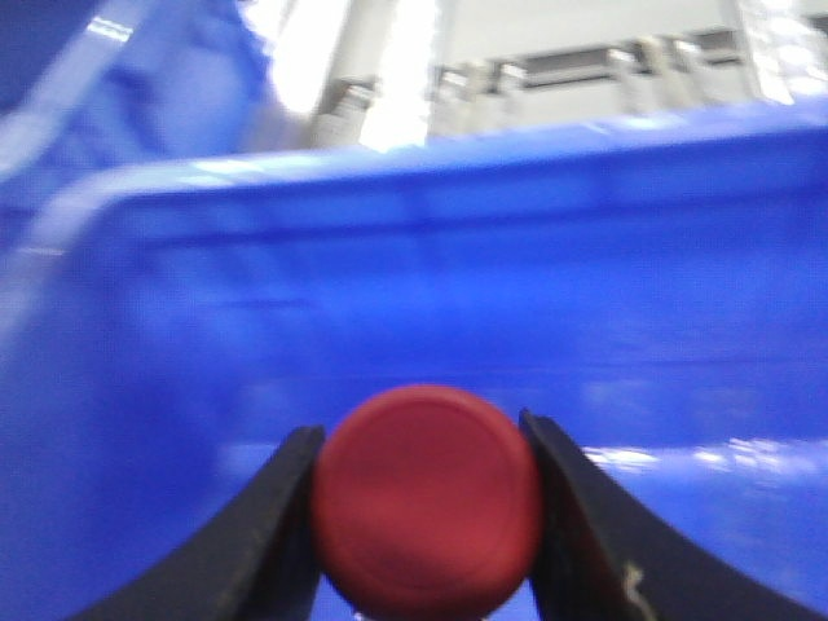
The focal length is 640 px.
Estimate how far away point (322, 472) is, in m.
0.102
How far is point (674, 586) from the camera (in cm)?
6.5
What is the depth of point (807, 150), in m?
0.217
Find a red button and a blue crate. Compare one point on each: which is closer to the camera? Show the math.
Red button: at (427, 501), depth ≈ 9.9 cm
Blue crate: at (616, 277), depth ≈ 27.9 cm
Comparison: 9.9 < 27.9
Closer: red button
